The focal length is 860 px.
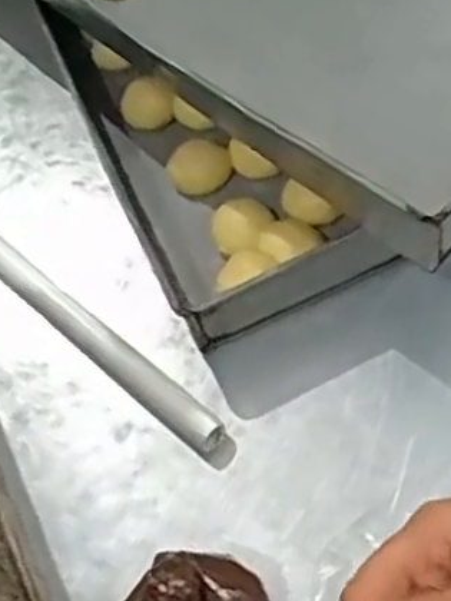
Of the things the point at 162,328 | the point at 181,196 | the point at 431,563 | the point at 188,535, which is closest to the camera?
the point at 431,563

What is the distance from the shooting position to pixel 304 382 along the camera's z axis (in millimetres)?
546

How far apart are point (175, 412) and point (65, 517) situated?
0.086 metres

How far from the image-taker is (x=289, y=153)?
0.535 m

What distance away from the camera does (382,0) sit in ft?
2.061

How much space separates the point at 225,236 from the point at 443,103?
0.594 feet

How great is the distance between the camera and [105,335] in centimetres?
57.5

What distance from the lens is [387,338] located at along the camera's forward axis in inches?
21.58

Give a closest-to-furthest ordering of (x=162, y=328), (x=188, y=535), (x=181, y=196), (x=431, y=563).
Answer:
(x=431, y=563) → (x=188, y=535) → (x=162, y=328) → (x=181, y=196)

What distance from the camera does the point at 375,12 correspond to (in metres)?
0.624

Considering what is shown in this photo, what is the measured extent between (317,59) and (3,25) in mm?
334

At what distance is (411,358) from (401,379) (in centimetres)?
1.6

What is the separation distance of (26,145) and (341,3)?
272 mm

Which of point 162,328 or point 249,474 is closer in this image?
point 249,474

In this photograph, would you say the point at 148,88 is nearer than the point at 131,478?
No

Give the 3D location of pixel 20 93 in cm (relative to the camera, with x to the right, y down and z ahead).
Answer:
(-17.1, -17.4, 72.5)

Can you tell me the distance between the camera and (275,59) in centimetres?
60.7

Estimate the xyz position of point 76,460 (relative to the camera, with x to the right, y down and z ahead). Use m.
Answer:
(-0.089, 0.096, 0.556)

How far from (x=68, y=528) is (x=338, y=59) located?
35.9 centimetres

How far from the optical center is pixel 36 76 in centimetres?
72.9

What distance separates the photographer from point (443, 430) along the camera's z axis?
20.39 inches

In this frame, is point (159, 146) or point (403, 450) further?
point (159, 146)

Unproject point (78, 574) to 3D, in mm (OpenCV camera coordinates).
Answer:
(-81, 152, 520)
